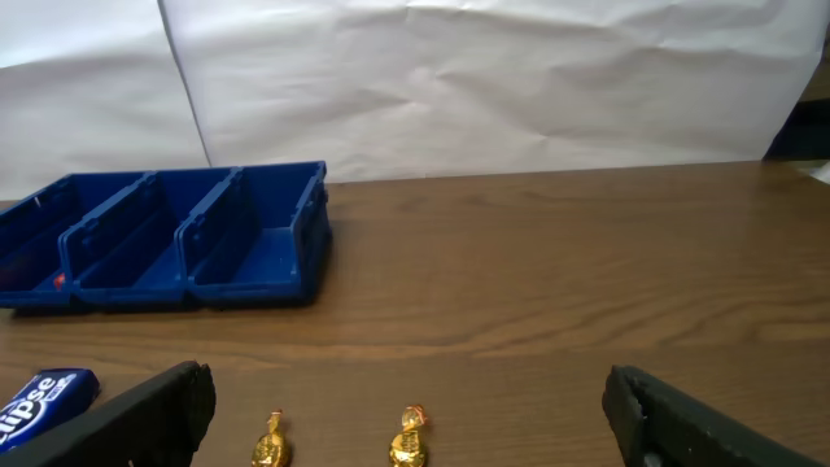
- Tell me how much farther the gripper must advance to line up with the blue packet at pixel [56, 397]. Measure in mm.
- About 119 millimeters, forward only.
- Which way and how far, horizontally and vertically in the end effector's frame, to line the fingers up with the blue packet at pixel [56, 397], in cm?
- Move 23.9 centimeters left and 15.3 centimeters down.
